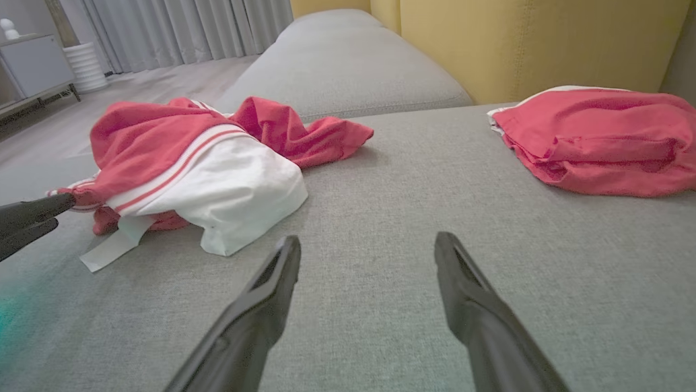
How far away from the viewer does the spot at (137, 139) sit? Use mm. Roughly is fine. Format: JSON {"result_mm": 271}
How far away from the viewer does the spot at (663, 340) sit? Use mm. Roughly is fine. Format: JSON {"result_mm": 151}
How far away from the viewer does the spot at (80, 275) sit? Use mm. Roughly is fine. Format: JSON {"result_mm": 235}
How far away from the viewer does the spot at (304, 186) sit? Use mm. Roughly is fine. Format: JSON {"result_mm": 274}
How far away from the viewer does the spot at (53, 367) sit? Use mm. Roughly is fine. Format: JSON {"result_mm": 180}
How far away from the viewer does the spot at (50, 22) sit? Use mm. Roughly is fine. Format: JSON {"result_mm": 2769}
